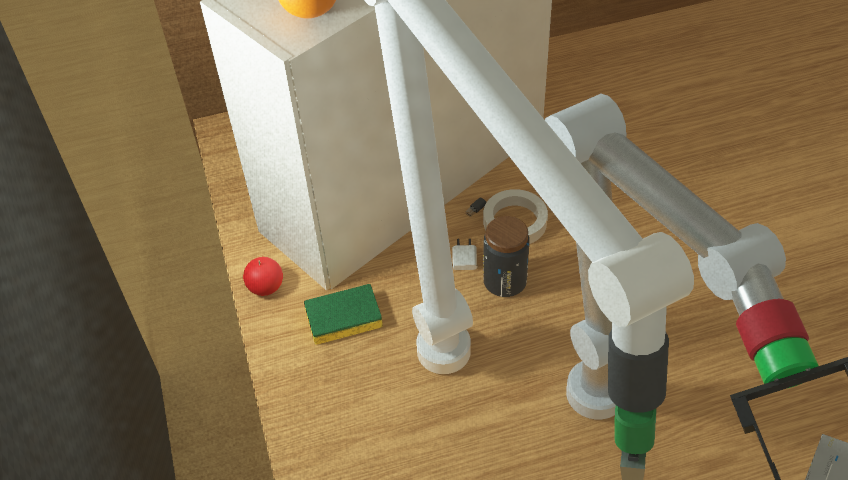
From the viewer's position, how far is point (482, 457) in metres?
1.399

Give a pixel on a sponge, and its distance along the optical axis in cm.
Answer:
[343, 314], 153.6 cm

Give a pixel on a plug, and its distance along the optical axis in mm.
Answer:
(464, 256), 1618 mm

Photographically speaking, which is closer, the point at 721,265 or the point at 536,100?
the point at 721,265

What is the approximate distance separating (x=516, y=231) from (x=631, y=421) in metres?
0.602

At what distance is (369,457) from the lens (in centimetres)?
140.6

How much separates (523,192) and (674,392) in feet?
1.423

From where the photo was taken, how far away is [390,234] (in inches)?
64.52

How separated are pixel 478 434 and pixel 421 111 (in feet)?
1.649

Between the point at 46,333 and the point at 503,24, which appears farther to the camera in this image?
the point at 503,24

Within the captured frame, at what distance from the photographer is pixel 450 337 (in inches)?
56.93

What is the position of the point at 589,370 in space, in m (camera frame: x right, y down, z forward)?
(0.230, 0.181, 1.375)

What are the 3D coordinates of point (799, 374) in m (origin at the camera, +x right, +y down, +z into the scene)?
(0.396, 0.142, 1.045)

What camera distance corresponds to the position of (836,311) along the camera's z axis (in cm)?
153.6

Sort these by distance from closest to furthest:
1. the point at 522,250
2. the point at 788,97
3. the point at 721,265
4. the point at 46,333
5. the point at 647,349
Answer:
the point at 647,349 < the point at 721,265 < the point at 46,333 < the point at 522,250 < the point at 788,97

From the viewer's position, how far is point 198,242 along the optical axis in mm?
2723

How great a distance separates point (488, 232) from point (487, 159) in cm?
26.3

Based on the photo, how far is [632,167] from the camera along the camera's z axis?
113.1 cm

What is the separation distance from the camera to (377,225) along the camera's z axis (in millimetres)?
1595
